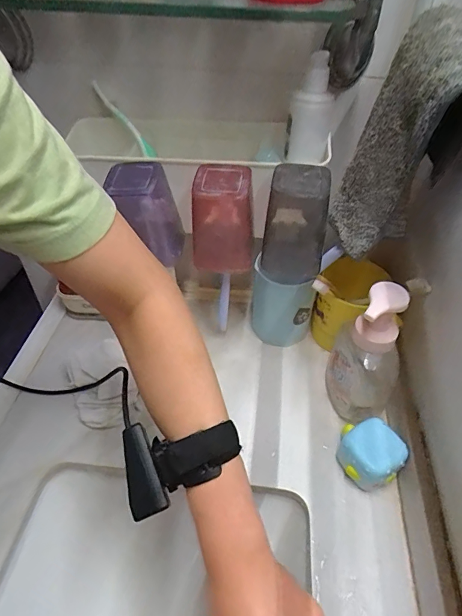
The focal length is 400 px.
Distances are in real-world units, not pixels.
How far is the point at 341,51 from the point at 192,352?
30.2 cm

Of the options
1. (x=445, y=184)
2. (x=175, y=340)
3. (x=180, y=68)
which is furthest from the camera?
(x=180, y=68)

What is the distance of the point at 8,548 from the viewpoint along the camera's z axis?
0.391 metres

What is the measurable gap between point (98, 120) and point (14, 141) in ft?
0.961

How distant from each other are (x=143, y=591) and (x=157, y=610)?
0.025 meters

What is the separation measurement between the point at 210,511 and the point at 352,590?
0.165m

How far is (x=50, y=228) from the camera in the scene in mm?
241

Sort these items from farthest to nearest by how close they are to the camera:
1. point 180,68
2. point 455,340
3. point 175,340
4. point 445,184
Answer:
1. point 180,68
2. point 455,340
3. point 445,184
4. point 175,340

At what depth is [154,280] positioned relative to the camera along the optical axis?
0.303m

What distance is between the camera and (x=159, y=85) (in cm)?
45.4

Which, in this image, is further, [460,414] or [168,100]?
[168,100]

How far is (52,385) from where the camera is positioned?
1.611ft

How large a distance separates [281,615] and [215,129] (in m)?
0.453

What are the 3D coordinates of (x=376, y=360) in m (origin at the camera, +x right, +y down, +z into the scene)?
(0.145, 0.052, 0.402)

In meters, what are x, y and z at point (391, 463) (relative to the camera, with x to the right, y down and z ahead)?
(0.154, 0.149, 0.387)

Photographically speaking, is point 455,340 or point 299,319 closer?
point 455,340

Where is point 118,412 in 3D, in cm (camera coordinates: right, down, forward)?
(-12.7, 11.9, 45.6)

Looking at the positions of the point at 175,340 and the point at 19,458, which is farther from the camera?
the point at 19,458

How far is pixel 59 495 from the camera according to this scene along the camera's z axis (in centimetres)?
46.4

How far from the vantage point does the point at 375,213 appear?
0.377 metres

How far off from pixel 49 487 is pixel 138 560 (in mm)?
133

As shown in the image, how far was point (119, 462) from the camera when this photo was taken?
436 millimetres

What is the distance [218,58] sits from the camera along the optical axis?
441 mm
